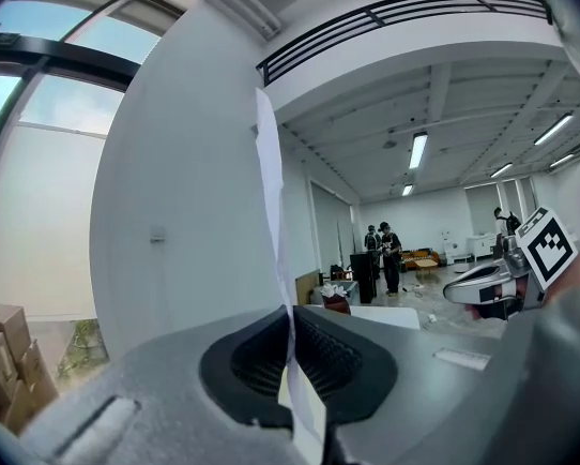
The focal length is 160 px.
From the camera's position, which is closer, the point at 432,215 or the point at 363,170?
the point at 363,170

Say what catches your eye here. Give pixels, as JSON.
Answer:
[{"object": "sheet", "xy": [270, 171]}]

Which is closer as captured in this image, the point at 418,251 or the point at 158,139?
the point at 158,139

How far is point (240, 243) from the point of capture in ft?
4.145

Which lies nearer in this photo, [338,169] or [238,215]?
[238,215]

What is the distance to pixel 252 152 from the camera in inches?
58.83

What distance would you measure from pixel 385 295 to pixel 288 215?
300.9cm

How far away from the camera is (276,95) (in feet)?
4.276

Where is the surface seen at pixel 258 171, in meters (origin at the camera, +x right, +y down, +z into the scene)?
(-0.317, -0.610, 1.543)

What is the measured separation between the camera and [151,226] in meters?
0.739

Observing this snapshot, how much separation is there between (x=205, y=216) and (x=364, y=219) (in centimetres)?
491.6

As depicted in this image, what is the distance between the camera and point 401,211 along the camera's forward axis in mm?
4460

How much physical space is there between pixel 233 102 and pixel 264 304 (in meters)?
2.029

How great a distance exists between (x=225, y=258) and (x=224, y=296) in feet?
0.895

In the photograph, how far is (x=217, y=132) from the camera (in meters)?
1.166

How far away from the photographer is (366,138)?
7.186 feet

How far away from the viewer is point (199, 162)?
3.361 feet

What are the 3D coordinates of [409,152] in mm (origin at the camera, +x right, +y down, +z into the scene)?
(2334, -1540, 2537)
